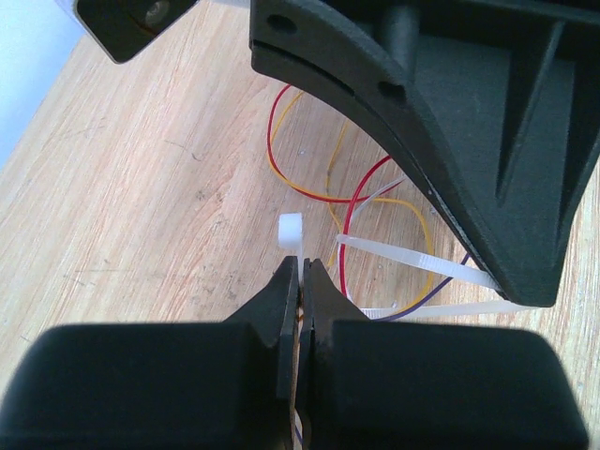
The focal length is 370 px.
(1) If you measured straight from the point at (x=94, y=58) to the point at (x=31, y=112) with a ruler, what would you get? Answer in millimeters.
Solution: 134 millimeters.
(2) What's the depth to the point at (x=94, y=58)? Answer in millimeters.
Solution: 483 millimeters.
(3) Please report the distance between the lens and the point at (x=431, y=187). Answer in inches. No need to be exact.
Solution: 4 inches.
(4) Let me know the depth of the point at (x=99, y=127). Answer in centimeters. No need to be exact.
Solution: 41 centimeters.
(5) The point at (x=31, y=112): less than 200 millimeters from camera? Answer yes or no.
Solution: No.
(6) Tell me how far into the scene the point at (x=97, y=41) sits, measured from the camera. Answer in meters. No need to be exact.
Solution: 0.11 meters.
